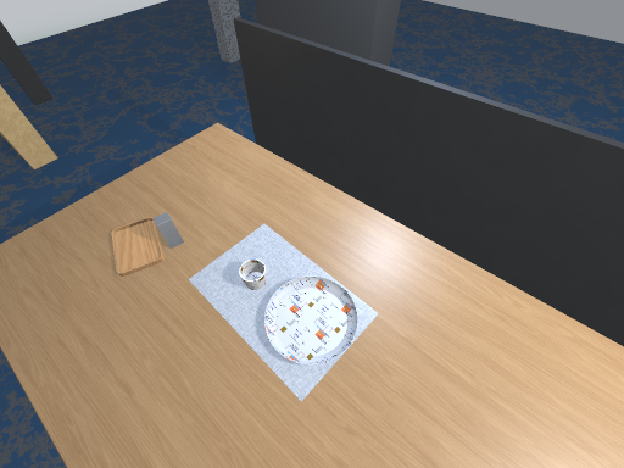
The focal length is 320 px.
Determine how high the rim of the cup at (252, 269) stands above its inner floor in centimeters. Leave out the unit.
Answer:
4.2
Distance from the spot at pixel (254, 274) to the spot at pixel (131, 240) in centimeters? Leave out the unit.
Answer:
33.4
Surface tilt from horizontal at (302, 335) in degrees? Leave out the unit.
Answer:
0
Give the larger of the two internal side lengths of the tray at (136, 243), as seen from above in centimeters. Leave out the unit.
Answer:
14.4
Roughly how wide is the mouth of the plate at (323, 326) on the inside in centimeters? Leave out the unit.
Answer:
18.5
